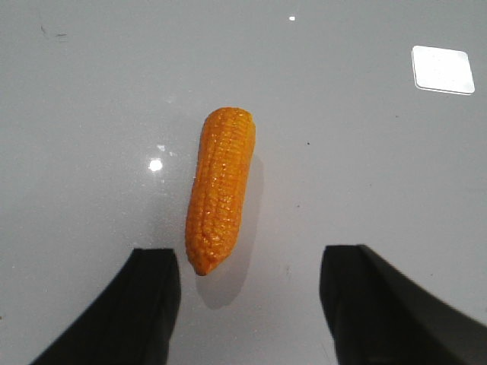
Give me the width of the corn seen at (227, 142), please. 3.8 cm
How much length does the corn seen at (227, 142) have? 13.1 cm
